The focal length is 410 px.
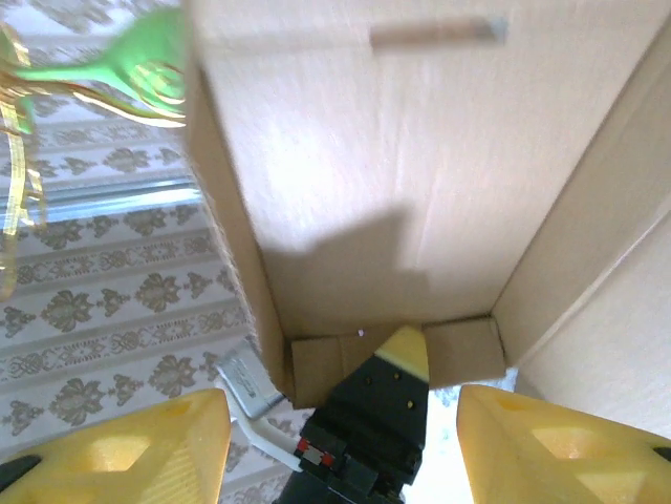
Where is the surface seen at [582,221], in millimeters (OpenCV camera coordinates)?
(109, -14, 182)

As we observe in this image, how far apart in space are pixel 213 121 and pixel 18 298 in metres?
0.691

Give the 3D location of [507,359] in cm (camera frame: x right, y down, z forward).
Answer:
(10.7, 6.8, 25.8)

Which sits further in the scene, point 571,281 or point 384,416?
point 384,416

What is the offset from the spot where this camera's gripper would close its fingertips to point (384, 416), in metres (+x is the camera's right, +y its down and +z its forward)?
(0.024, 0.056, 0.134)

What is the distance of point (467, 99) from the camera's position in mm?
139

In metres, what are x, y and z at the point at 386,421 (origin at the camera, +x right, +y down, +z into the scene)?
(0.027, 0.094, 0.227)

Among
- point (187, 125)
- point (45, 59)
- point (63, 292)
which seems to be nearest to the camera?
point (187, 125)

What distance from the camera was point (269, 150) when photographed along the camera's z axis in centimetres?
14.2

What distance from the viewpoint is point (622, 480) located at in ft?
0.190

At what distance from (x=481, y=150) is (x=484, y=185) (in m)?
0.021

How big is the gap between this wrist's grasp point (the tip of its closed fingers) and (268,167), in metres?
0.090

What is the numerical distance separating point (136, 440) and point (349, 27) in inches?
4.37

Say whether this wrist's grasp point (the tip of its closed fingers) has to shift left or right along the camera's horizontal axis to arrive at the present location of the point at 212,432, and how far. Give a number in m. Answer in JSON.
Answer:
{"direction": "left", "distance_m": 0.027}

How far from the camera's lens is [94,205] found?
689 millimetres

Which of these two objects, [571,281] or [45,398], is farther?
[45,398]

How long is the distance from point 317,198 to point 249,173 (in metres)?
0.030

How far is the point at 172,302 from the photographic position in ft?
2.272

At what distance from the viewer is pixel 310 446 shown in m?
0.211

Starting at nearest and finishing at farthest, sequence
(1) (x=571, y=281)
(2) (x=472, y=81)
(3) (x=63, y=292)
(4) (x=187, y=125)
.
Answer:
(4) (x=187, y=125), (2) (x=472, y=81), (1) (x=571, y=281), (3) (x=63, y=292)

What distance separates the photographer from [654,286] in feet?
0.495

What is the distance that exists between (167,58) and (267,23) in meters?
0.210

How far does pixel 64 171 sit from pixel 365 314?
614 mm

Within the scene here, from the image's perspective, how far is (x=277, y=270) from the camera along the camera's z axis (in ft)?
0.649

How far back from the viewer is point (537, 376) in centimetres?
23.6

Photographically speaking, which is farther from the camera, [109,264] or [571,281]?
[109,264]

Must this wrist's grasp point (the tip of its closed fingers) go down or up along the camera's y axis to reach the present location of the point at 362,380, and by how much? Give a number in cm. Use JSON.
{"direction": "down", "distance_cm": 3.8}
